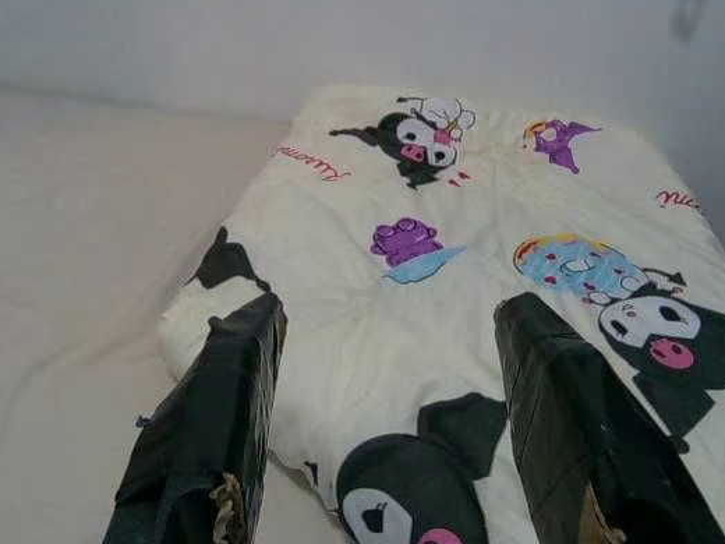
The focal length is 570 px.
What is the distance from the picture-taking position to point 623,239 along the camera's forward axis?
2.434 feet

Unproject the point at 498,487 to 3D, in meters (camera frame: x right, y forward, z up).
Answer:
(0.085, 0.368, -0.135)

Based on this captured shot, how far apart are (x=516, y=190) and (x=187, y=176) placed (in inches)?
20.25

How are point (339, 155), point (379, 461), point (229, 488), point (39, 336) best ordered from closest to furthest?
point (229, 488) → point (379, 461) → point (39, 336) → point (339, 155)

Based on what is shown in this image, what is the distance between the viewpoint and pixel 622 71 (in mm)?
926

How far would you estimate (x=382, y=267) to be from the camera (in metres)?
0.67

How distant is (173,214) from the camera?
0.82 m

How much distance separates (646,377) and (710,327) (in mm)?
114

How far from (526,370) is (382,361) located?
0.36m

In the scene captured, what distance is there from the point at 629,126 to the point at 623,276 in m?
0.41

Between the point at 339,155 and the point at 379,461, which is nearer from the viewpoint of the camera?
the point at 379,461

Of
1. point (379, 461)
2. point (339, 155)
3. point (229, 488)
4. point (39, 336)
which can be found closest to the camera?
point (229, 488)

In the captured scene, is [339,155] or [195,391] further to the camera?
[339,155]

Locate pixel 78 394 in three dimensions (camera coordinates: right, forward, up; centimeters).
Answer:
(-28.6, 56.3, -12.3)

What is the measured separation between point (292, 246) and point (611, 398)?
0.62 metres

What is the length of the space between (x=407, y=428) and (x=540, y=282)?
1.053 ft

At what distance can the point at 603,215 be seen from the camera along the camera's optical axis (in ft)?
2.57

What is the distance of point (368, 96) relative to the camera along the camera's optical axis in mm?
991

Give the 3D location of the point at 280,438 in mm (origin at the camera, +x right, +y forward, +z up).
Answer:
(-67, 464, -135)

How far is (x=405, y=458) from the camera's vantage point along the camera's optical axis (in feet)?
1.32

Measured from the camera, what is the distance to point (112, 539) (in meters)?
0.06

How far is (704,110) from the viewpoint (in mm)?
937

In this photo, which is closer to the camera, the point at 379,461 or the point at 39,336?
the point at 379,461
